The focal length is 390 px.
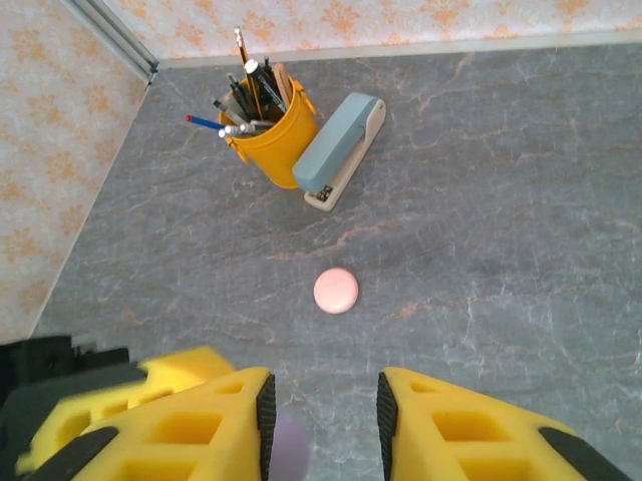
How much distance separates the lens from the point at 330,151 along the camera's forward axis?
0.440 m

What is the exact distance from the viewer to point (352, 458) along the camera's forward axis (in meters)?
0.373

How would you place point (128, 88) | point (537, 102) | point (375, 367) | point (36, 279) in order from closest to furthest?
1. point (375, 367)
2. point (537, 102)
3. point (36, 279)
4. point (128, 88)

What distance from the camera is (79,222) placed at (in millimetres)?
710

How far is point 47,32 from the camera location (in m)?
0.624

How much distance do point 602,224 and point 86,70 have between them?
2.644ft

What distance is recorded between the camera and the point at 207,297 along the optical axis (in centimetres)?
50.0

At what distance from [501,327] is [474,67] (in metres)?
0.322

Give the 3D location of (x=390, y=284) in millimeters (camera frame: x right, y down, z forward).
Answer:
(71, 51, 423)

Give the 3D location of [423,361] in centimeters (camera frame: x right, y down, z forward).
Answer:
(9.7, 12.2, 38.3)

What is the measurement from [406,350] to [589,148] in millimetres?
282

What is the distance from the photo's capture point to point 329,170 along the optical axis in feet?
1.470

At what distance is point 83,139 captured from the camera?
0.698 metres

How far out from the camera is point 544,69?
17.88 inches

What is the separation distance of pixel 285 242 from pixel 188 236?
155 millimetres

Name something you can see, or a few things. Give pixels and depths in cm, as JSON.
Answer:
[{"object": "pink disc", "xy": [336, 290], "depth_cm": 42.0}, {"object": "yellow pencil cup", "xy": [263, 130], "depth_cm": 41.8}, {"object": "stapler", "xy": [339, 150], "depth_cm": 45.0}, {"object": "table", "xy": [502, 200], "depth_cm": 41.5}]

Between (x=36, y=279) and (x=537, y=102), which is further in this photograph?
(x=36, y=279)

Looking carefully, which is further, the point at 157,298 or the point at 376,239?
the point at 157,298
